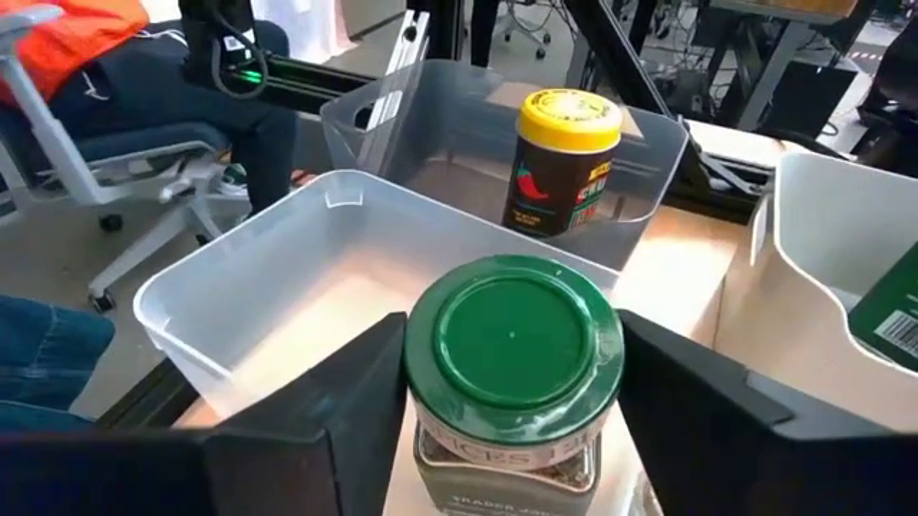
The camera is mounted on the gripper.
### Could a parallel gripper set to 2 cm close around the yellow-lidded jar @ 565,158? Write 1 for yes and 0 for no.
0

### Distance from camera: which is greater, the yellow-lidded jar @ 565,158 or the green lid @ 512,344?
Of the pair the yellow-lidded jar @ 565,158 and the green lid @ 512,344, the one farther out is the yellow-lidded jar.

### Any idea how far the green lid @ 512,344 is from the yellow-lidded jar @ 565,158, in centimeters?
Measured in 3D, the distance from the green lid @ 512,344 to the yellow-lidded jar @ 565,158 is 14.8 cm.

